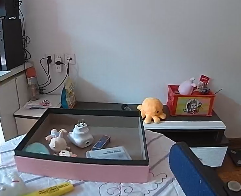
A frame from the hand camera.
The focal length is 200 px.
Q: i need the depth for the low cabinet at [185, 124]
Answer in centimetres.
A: 129cm
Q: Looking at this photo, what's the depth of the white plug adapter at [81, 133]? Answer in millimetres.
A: 485mm
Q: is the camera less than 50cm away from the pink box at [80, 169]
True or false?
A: true
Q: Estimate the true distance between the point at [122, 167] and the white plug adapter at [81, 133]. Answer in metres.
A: 0.15m
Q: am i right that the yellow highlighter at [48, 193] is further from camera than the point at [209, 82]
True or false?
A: false
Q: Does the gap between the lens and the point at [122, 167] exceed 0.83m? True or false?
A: false
